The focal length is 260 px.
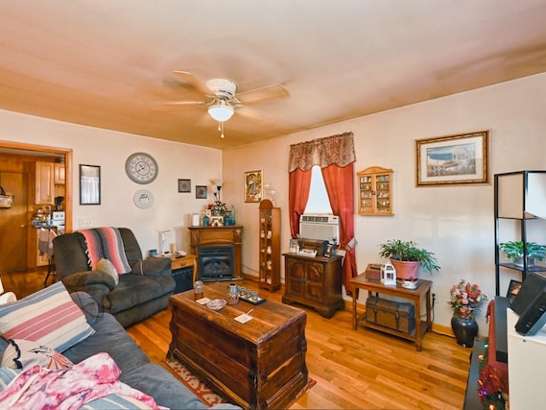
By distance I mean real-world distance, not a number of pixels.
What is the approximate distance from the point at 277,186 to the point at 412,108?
2063 millimetres

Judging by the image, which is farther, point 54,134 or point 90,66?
point 54,134

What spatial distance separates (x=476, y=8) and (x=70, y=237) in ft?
13.5

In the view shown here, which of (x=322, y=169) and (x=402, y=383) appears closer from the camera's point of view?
(x=402, y=383)

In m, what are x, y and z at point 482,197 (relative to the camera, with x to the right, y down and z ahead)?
(1.97, -0.07, 2.53)

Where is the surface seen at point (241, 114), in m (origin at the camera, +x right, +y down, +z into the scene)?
(-0.38, -1.06, 2.98)

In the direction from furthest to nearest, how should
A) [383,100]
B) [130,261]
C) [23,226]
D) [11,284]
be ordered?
[23,226], [11,284], [130,261], [383,100]

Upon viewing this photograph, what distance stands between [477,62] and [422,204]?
134 centimetres

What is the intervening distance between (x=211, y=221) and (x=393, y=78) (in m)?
3.35

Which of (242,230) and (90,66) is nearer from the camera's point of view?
(90,66)

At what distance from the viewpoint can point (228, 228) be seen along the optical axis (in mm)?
4348

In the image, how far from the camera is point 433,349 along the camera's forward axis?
95.4 inches

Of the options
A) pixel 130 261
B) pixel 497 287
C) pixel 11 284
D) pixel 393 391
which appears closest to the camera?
pixel 393 391

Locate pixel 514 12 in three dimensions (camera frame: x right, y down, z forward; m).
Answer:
(1.34, -1.08, 1.50)

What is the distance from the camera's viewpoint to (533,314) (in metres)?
1.26

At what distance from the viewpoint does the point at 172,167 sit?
430 cm

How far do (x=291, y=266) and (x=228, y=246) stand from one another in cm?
133

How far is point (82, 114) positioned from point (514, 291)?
454cm

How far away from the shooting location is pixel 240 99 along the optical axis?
7.26 feet

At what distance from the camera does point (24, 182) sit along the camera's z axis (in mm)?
5062

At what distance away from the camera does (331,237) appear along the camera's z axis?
11.1 feet

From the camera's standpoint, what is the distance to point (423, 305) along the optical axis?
2.82m

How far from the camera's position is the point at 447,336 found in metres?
2.67
